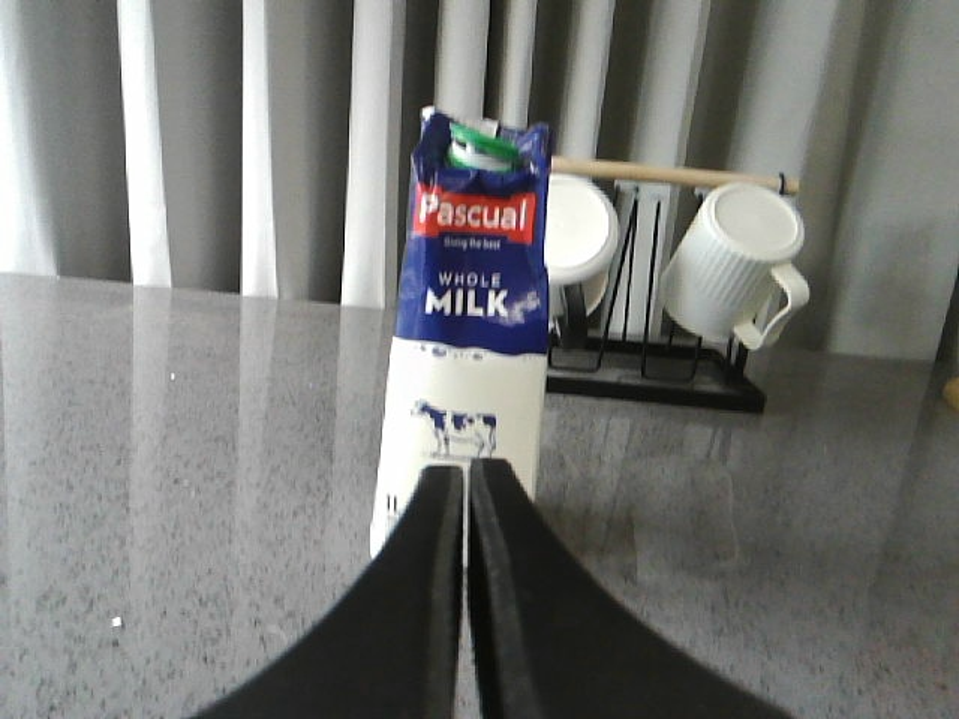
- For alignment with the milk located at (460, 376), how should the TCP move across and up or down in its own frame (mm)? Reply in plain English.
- The alignment correction needed for the milk located at (460, 376) in gripper coordinates is 5 mm left and 55 mm down.
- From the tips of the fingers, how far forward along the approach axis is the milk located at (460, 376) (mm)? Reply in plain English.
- 185 mm or so.
